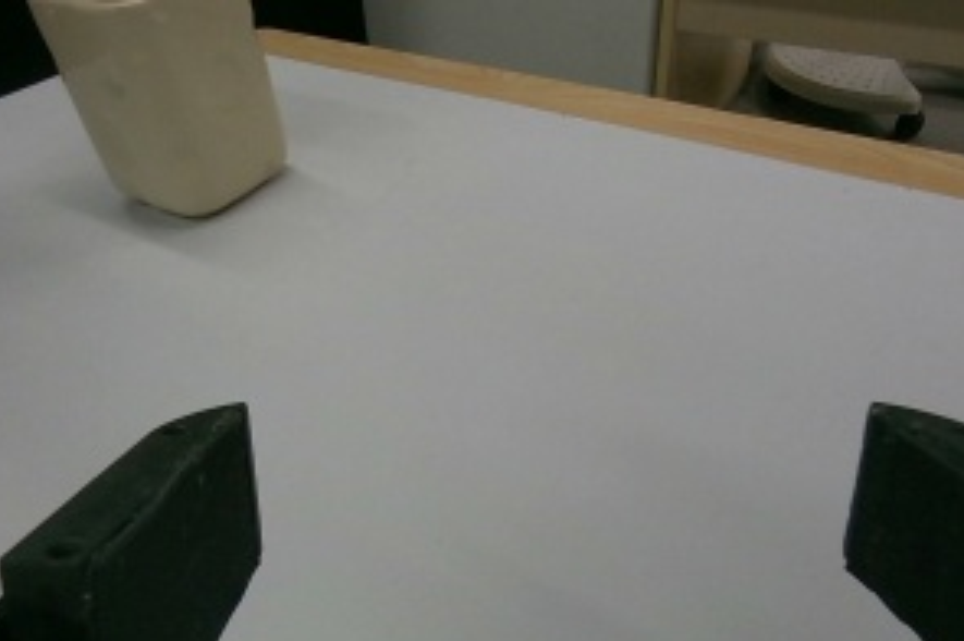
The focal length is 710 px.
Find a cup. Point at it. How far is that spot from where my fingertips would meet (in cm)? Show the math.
Where the fingertips would meet: pixel (545, 433), depth: about 11.2 cm
Cup: pixel (165, 99), depth: about 33.0 cm
Forward = object depth - fingertip depth = 33.0 - 11.2 = 21.8 cm
Right of the fingertips: about -16.0 cm
Down from the fingertips: about -14.3 cm
Total distance = sqrt(forward^2 + right^2 + down^2) = sqrt(21.8^2 + (-16.0)^2 + (-14.3)^2) = 30.6 cm
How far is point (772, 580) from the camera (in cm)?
20.4
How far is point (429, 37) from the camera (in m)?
1.623
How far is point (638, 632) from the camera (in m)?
0.196
